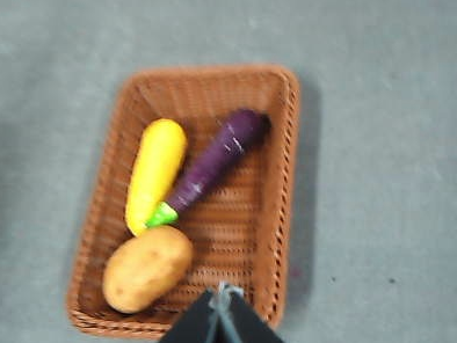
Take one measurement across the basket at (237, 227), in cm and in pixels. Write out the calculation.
Real size ≈ 19.2 cm
Edges: (93, 193), (290, 207)
Size in pixels = √((290 − 93)² + (207 − 193)²) = 197 px
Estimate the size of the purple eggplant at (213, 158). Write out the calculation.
Real size ≈ 16.7 cm
Edges: (148, 226), (259, 112)
Size in pixels = √((259 − 148)² + (226 − 112)²) = 159 px
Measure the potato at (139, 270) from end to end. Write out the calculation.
Real size ≈ 8.8 cm
Edges: (105, 297), (186, 236)
Size in pixels = √((186 − 105)² + (297 − 236)²) = 101 px
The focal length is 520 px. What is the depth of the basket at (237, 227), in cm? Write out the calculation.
Depth = focal length × real size / size in pixels = 520 × 19.2 / 197 = 50.7 cm
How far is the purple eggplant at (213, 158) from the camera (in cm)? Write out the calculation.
Depth = focal length × real size / size in pixels = 520 × 16.7 / 159 = 54.6 cm
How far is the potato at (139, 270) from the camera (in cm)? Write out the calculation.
Depth = focal length × real size / size in pixels = 520 × 8.8 / 101 = 45.3 cm
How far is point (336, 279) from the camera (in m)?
0.50
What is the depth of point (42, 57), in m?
0.69
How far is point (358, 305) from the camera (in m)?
0.48
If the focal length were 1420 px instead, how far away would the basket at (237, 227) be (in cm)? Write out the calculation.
Depth = focal length × real size / size in pixels = 1420 × 19.2 / 197 = 138.4 cm
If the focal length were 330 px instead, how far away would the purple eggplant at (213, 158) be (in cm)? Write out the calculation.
Depth = focal length × real size / size in pixels = 330 × 16.7 / 159 = 34.7 cm
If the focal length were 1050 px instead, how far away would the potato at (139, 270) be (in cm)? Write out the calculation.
Depth = focal length × real size / size in pixels = 1050 × 8.8 / 101 = 91.5 cm
